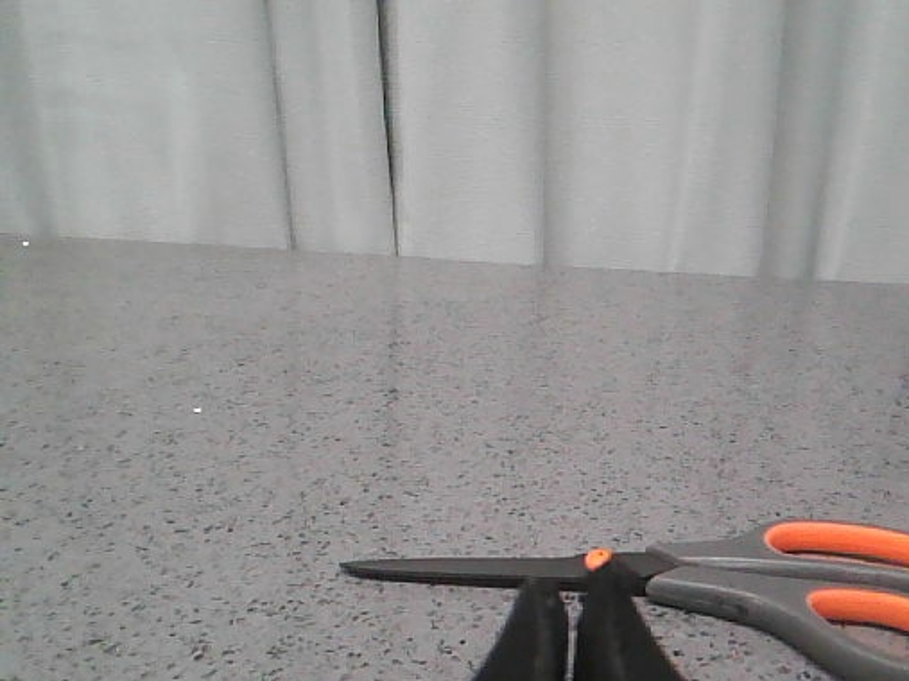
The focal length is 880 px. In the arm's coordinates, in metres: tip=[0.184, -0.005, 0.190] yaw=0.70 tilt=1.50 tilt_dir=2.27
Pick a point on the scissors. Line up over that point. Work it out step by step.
Scissors: pixel (791, 577)
Where the gripper would land: below the image
Offset right in the image: about 0.076 m
Offset up in the image: about 0.139 m
Image right, in the arm's axes = (cos(yaw), sin(yaw)) = (cos(0.70), sin(0.70)) = (0.765, 0.644)
Image up, in the arm's axes = (-sin(yaw), cos(yaw)) = (-0.644, 0.765)
Move = offset right * image right + offset up * image up = 0.076 * (0.765, 0.644) + 0.139 * (-0.644, 0.765) = (-0.031, 0.155) m
Goal = tip + move = (0.184, -0.005) + (-0.031, 0.155) = (0.153, 0.150) m
Length of the move = sqrt((-0.031)^2 + 0.155^2) = 0.158 m
Lined up before moving (within 0.02 m)? 0.158 >= 0.02, so no
